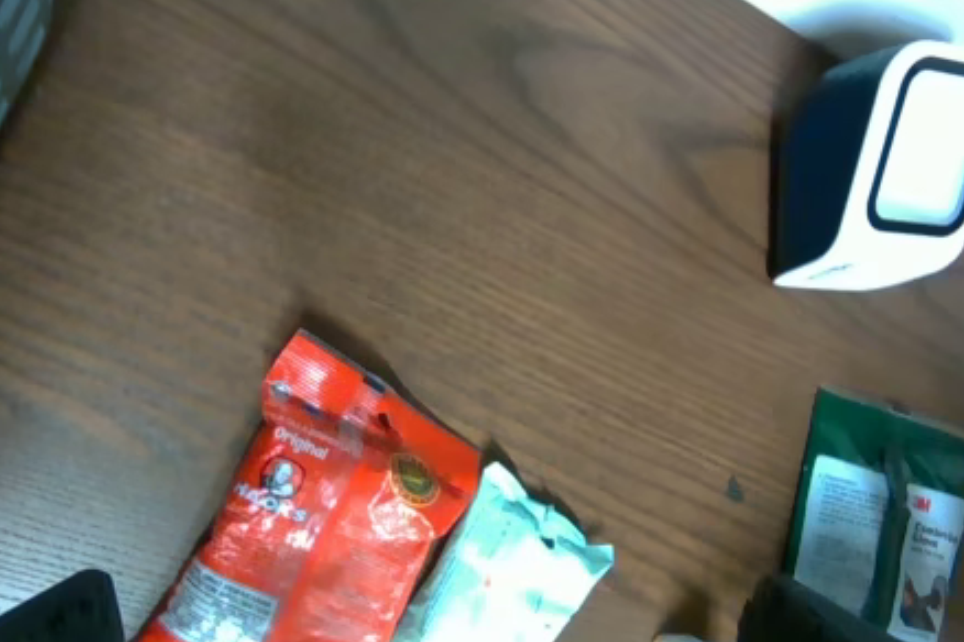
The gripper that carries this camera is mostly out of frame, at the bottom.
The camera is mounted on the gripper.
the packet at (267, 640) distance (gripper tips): 0.228 metres
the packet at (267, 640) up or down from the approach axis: down
